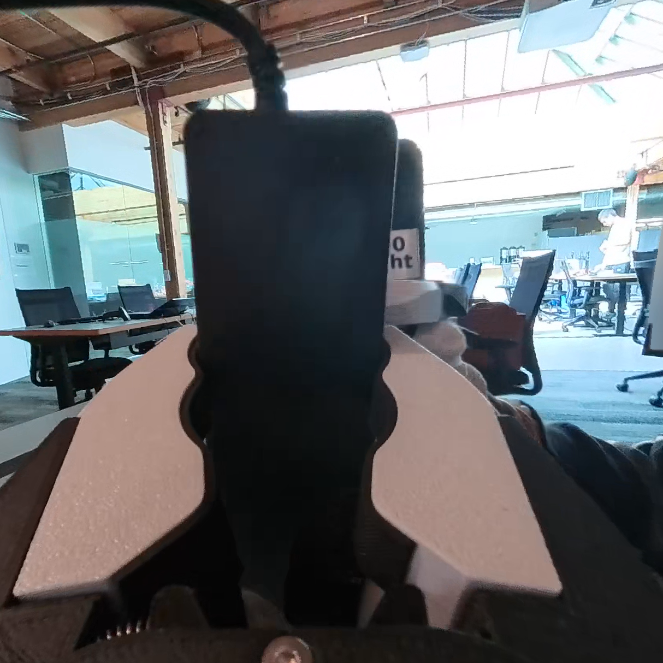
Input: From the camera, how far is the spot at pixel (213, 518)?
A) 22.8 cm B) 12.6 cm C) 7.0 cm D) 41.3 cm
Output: C
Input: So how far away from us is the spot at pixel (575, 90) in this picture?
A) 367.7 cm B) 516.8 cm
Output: B
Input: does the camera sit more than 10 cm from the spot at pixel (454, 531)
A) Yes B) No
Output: B
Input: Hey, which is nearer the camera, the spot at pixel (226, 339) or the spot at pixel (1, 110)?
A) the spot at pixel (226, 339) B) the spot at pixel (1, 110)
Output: A
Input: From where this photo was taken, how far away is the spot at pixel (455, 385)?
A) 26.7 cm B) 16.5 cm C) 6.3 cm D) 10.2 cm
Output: D
